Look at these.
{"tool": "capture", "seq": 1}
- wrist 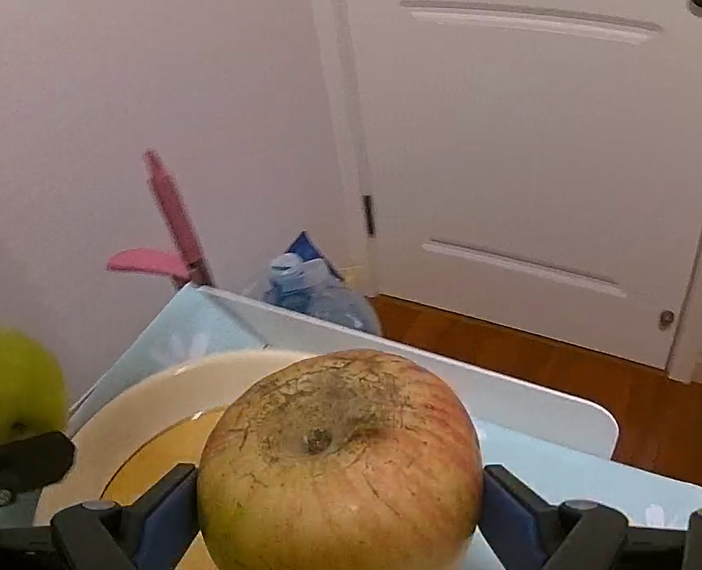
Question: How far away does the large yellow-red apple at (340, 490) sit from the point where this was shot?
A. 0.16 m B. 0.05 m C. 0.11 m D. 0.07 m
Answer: C.

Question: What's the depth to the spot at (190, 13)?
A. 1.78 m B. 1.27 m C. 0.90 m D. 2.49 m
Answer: C.

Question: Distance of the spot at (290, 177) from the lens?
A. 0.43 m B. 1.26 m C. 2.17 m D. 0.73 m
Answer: B.

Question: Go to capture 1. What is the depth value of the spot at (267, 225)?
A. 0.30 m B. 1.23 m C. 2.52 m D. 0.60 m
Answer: B.

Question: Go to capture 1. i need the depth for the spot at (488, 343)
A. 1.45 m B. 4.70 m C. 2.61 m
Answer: A.

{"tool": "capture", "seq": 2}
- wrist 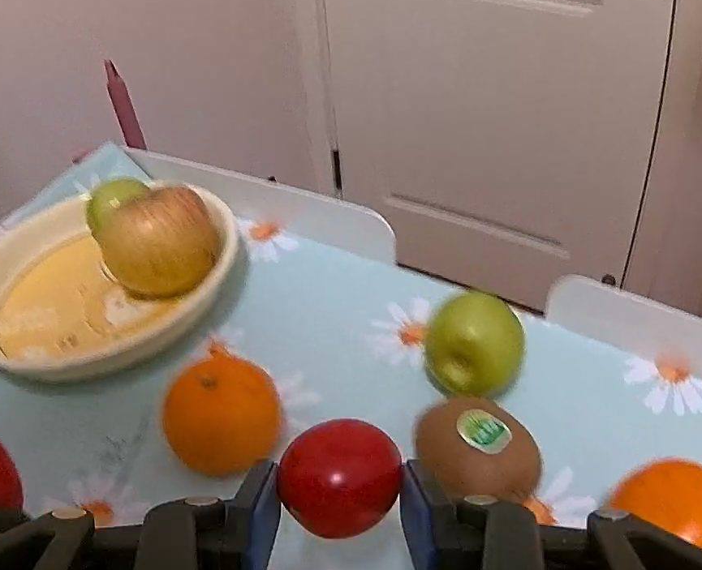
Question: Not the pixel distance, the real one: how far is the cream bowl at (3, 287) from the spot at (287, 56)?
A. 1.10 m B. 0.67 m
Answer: A.

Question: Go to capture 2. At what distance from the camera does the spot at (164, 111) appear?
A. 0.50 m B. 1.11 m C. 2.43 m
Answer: B.

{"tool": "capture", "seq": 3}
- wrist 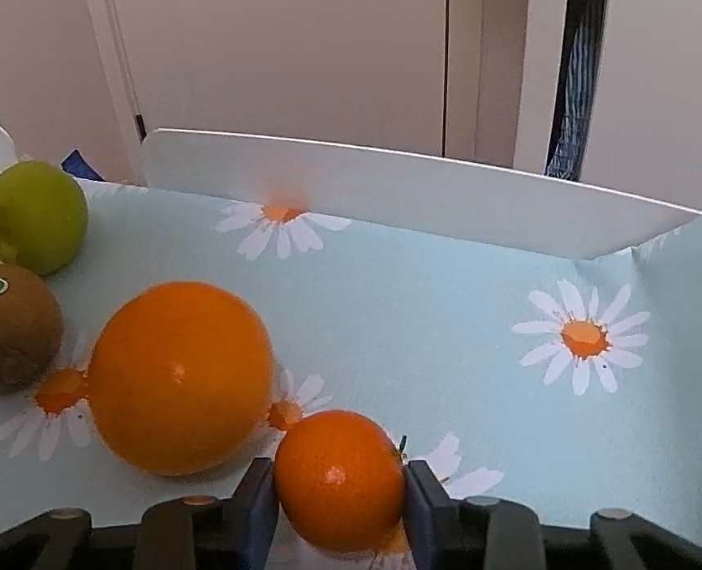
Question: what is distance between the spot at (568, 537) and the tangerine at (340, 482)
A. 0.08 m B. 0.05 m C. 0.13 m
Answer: B.

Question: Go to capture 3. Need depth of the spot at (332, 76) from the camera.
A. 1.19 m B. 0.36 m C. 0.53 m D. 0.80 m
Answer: A.

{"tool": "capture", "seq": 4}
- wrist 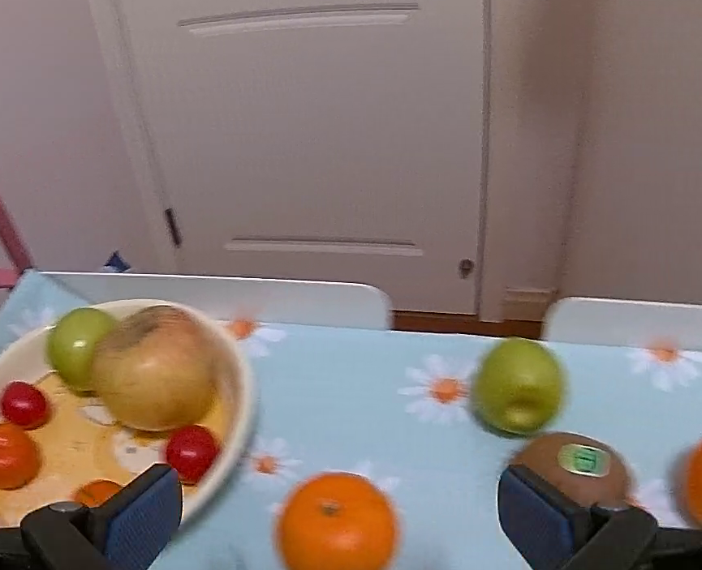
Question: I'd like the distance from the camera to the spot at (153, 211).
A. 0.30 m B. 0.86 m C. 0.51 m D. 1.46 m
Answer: D.

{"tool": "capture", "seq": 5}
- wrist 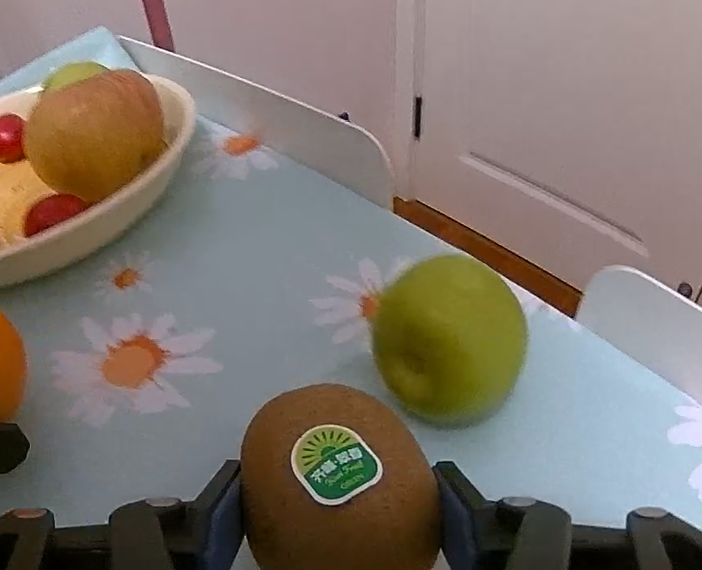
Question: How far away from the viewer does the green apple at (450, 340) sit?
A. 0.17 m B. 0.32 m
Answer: A.

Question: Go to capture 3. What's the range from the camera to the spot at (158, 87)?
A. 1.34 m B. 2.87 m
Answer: A.

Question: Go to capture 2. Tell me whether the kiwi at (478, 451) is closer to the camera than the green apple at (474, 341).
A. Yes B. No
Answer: A.

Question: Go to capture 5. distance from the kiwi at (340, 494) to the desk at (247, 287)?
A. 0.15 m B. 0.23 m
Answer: A.

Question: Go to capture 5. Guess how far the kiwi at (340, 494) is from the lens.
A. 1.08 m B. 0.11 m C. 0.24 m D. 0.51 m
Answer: B.

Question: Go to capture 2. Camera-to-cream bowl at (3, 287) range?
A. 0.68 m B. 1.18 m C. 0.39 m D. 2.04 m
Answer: C.

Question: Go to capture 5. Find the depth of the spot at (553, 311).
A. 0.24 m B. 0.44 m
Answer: A.

